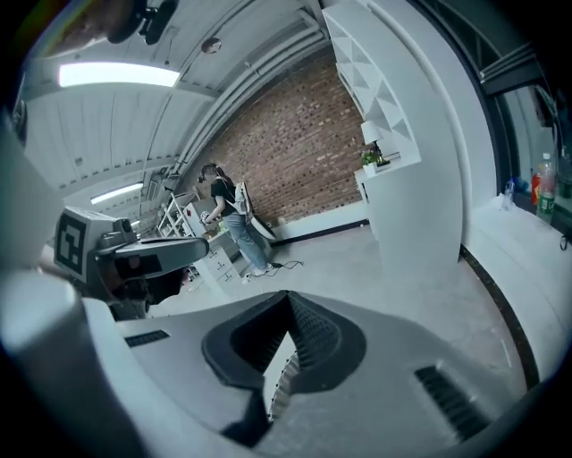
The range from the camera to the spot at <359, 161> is 150 centimetres.
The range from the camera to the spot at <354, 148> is 146 centimetres.
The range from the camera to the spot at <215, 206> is 279 centimetres.
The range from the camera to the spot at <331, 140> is 153 centimetres.
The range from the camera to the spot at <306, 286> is 122 centimetres.
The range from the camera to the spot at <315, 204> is 197 centimetres.
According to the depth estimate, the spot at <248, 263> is 229 centimetres from the camera.
